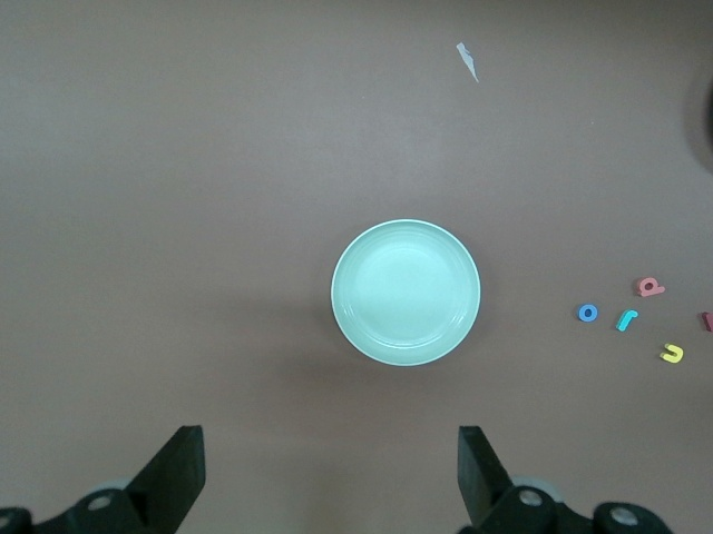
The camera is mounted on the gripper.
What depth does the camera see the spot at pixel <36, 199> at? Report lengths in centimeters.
around 59.3 centimeters
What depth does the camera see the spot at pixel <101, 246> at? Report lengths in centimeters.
around 60.0 centimeters
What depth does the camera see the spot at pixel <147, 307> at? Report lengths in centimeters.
around 61.0 centimeters
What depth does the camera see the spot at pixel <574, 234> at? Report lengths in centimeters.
around 58.2 centimeters
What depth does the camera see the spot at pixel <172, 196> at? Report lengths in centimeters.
around 58.8 centimeters
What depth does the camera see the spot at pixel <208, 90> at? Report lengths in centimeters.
around 56.8 centimeters
